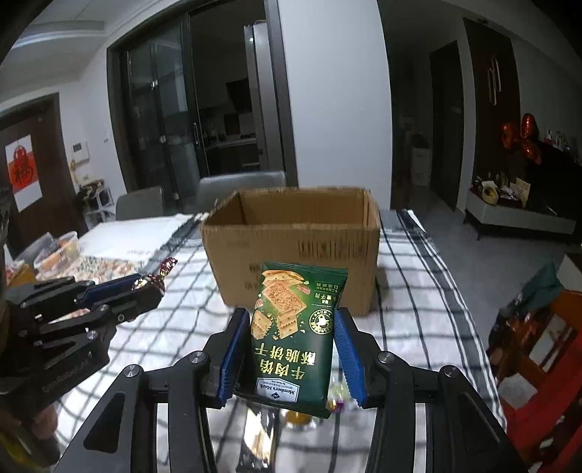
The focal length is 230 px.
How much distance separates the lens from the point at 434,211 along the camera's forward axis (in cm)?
232.9

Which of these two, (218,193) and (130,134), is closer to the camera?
(218,193)

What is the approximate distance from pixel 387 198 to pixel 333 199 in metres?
1.172

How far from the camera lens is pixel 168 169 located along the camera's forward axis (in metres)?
1.697

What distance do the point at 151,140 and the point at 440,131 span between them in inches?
133.16

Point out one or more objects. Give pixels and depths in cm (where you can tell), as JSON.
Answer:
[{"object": "box", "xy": [291, 248], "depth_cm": 27.8}, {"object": "green cracker packet", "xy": [293, 334], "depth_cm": 10.8}, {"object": "dark foil bar", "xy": [260, 439], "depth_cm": 16.9}, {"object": "red chair", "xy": [543, 353]}]

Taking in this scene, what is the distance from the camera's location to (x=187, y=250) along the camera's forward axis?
567mm

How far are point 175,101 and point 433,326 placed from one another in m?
1.957

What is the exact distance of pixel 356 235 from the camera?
0.825 ft

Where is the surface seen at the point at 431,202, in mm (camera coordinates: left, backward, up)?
(-1793, -2555, 455)

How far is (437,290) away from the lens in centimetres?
34.2

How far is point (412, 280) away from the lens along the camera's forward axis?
37.5cm

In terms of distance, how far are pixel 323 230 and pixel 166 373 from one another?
0.217 metres

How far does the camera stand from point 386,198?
1406 millimetres

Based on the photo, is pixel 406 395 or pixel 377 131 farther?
pixel 377 131

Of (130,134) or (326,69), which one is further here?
(130,134)

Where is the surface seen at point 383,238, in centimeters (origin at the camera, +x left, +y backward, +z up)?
(-21.7, -51.7, -0.3)

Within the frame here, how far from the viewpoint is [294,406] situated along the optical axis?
0.088 metres
